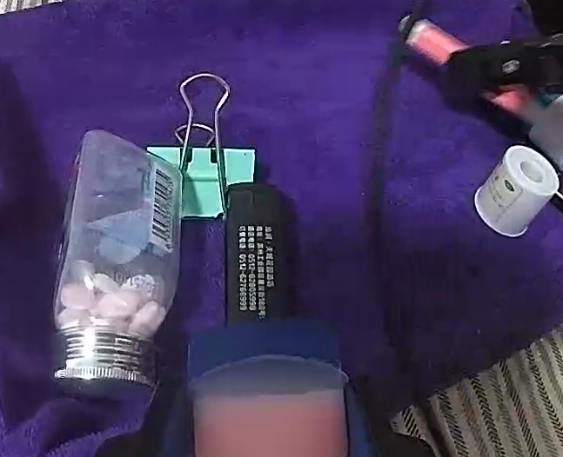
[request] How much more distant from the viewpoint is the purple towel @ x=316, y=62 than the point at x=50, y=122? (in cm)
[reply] 6.4 cm
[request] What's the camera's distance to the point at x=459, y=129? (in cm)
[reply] 27.1 cm
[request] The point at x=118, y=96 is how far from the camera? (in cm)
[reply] 23.4 cm
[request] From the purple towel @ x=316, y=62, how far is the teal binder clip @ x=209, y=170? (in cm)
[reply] 11.7 cm
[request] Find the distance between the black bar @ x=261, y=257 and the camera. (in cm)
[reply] 18.0 cm
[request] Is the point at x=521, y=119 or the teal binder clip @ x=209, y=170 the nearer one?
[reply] The teal binder clip @ x=209, y=170
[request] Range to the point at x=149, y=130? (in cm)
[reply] 22.6 cm
